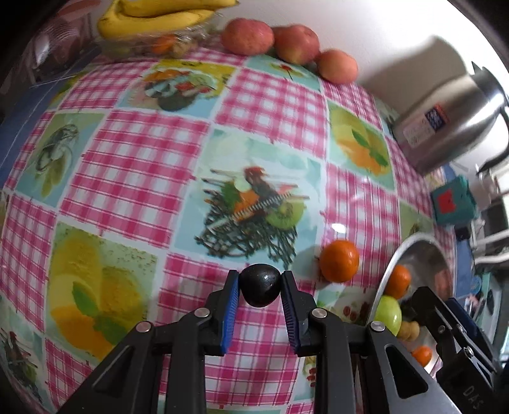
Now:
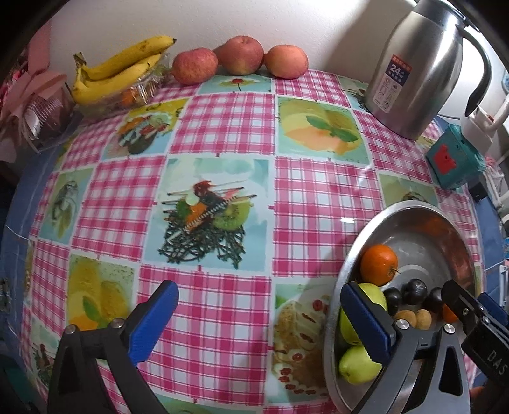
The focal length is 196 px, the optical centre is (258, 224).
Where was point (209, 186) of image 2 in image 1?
[262, 175]
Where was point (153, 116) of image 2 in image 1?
[193, 73]
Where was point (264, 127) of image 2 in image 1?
[317, 128]
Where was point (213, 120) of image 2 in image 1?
[267, 102]
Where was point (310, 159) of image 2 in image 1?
[353, 173]
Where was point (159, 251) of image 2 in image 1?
[196, 239]
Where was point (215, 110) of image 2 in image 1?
[269, 91]
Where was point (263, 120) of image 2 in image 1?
[316, 120]
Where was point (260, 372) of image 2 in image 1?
[292, 373]
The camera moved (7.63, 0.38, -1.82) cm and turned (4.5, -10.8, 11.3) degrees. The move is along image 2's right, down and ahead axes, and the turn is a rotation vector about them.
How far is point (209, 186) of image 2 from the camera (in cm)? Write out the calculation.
Same point in image 1: (262, 175)
Lens distortion: small
With the camera's turn undone = (262, 175) rotated by (-4.5, 10.8, -11.3) degrees = (291, 187)
Shift in x = 291 - 209 = 82 px
Pixels from centre = 291 - 258 = 33 px
Depth = (focal length × move right - pixels from centre × move ahead) / shift = (196 × 7.63 - 33 × (-1.82)) / 82 = (1495.48 - (-60.06)) / 82 = 1555.54 / 82 = 19.0 cm
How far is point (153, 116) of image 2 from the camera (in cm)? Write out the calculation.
Same point in image 1: (193, 73)
Lens distortion: too large to triangulate
Estimated depth ≈ 22.5 cm
